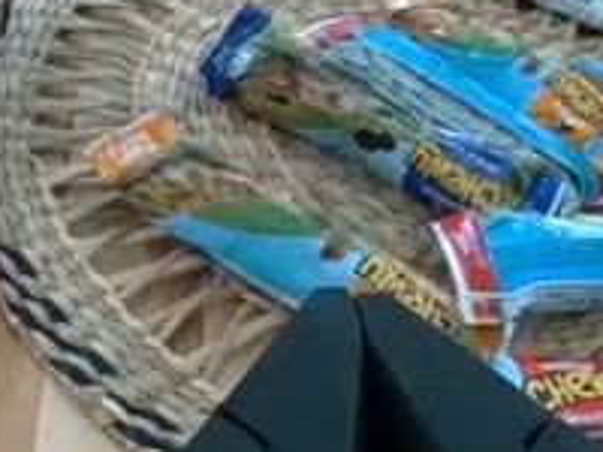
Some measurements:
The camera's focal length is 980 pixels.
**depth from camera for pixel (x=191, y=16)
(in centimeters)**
Somewhere near 36.2 centimeters.

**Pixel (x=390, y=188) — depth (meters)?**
The camera is 0.312 meters from pixel (x=390, y=188).

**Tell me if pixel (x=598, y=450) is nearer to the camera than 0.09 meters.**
yes

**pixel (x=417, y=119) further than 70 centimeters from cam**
no

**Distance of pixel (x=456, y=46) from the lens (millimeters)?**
Around 363 millimeters.

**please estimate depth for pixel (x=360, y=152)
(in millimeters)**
309 millimeters or so.

